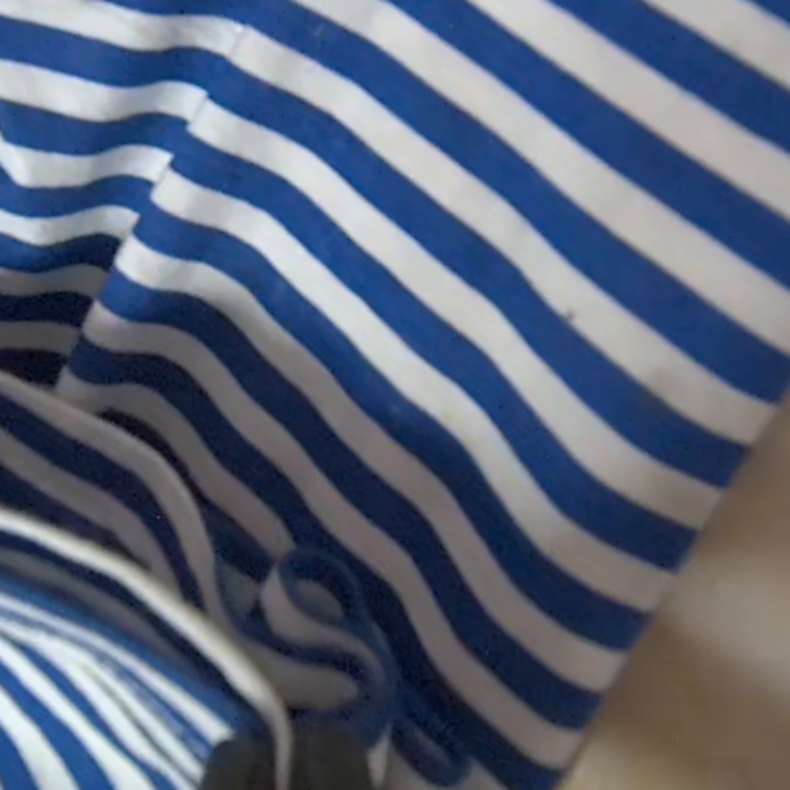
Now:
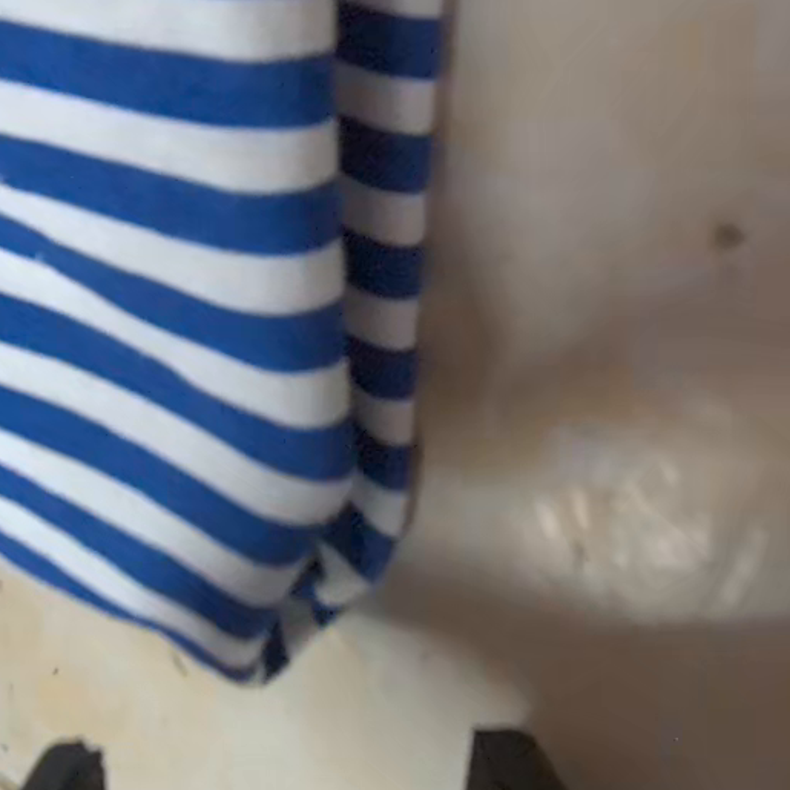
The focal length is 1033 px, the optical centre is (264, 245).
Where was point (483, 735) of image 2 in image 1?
out of view
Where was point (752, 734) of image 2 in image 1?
out of view
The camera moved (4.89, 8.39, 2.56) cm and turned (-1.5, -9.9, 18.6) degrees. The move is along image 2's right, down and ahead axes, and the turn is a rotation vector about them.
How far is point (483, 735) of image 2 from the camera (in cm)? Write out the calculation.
Same point in image 1: out of view, so can't triangulate
Depth by eye: about 9.5 cm
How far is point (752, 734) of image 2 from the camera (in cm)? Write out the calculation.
Same point in image 1: out of view, so can't triangulate
Depth by eye: about 8.5 cm
